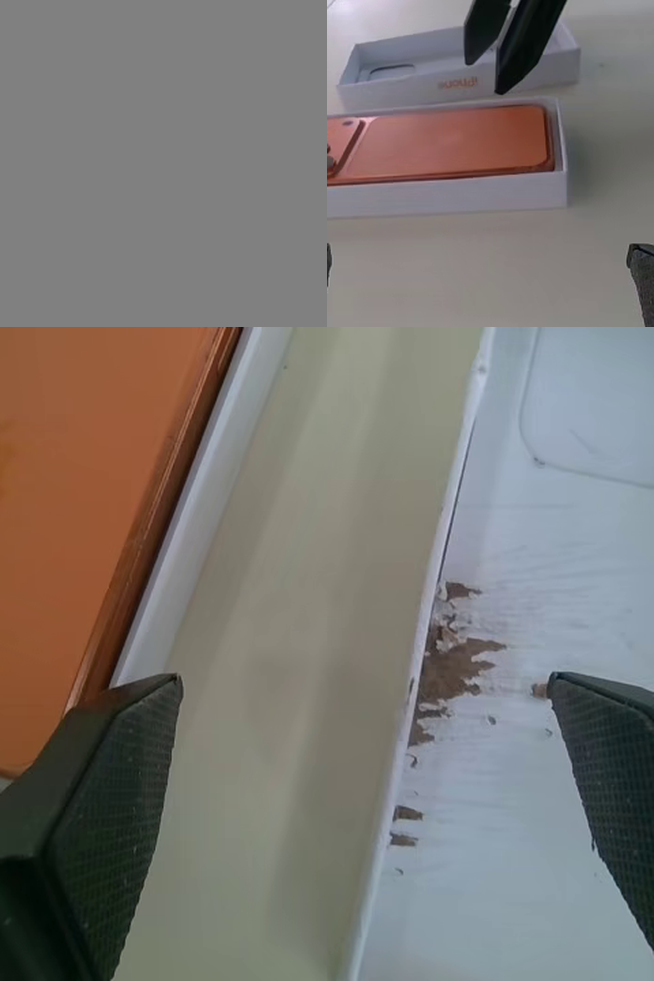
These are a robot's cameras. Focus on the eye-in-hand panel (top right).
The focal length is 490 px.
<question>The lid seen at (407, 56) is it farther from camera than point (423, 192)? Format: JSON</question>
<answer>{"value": true}</answer>
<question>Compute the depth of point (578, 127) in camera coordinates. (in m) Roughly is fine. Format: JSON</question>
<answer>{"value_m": 0.33}</answer>
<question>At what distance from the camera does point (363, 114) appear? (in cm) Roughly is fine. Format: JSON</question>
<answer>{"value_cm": 34}</answer>
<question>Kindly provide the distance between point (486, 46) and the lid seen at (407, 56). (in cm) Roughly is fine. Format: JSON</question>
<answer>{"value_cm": 13}</answer>
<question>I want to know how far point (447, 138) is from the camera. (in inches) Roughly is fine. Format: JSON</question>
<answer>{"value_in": 12}</answer>
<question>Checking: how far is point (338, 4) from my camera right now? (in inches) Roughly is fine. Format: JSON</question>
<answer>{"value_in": 27}</answer>
